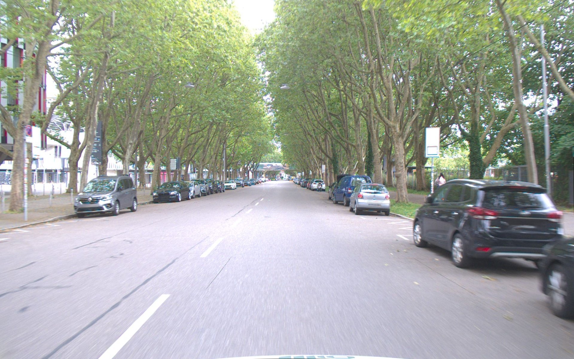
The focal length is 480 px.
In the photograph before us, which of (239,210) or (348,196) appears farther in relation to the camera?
(348,196)

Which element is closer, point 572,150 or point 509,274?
point 509,274

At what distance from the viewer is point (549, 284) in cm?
624

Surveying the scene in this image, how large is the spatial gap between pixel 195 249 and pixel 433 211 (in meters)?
5.35

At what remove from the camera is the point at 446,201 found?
10339 millimetres

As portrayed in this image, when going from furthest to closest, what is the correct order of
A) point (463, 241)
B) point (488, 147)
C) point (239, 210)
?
1. point (488, 147)
2. point (239, 210)
3. point (463, 241)

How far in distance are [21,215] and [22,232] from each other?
15.2 ft

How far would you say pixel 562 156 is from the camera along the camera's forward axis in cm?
2450

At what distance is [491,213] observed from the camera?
27.7 feet

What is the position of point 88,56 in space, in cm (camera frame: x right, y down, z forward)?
(-905, -507, 2145)

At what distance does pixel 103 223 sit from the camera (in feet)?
61.0

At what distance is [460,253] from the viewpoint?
9.14 m

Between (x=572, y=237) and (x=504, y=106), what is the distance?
45.9 metres

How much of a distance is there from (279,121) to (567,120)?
5317 cm

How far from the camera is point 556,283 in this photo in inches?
241

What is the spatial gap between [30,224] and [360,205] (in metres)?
13.9

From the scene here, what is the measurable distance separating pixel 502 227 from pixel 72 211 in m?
21.8

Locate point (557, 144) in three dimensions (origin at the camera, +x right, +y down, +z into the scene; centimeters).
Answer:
(1404, -162, 2552)

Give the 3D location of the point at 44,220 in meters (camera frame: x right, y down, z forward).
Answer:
(-10.24, 1.73, 20.02)

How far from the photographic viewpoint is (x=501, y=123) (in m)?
43.4

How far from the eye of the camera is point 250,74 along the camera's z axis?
170 ft

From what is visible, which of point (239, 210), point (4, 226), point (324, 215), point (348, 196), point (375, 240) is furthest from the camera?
point (348, 196)

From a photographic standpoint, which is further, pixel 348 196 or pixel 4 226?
pixel 348 196
